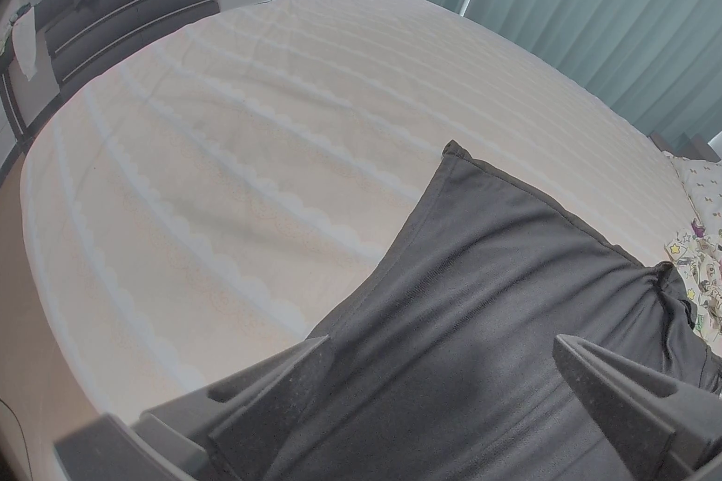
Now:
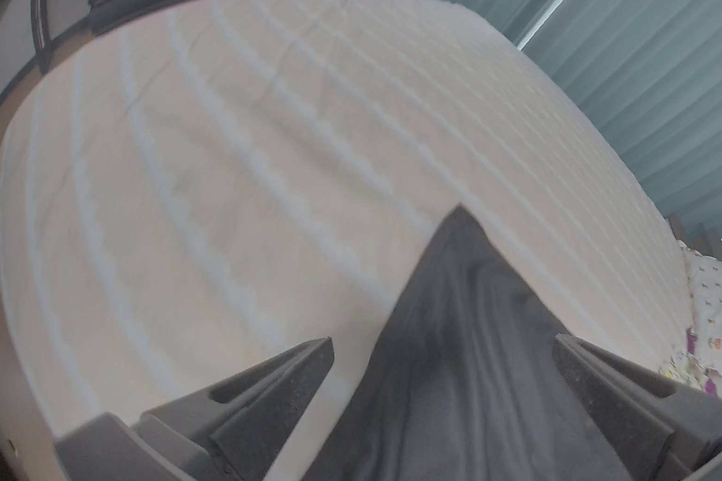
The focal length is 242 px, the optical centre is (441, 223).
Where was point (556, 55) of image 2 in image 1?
[496, 11]
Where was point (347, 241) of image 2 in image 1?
[322, 132]
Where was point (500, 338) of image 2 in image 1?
[460, 183]
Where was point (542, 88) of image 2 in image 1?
[484, 38]
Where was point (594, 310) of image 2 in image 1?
[563, 181]
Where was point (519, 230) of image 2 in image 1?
[467, 122]
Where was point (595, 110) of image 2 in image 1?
[548, 51]
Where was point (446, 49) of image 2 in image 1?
[385, 23]
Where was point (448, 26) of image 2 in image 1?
[385, 8]
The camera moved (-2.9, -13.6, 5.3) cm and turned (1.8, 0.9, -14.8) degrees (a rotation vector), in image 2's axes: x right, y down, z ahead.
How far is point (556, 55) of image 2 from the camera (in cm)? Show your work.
Match in image 1: (496, 11)
Lens distortion: too large to triangulate
Depth ≈ 105.2 cm
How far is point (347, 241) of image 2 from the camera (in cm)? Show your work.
Match in image 1: (322, 132)
Lens distortion: too large to triangulate
Depth ≈ 18.5 cm
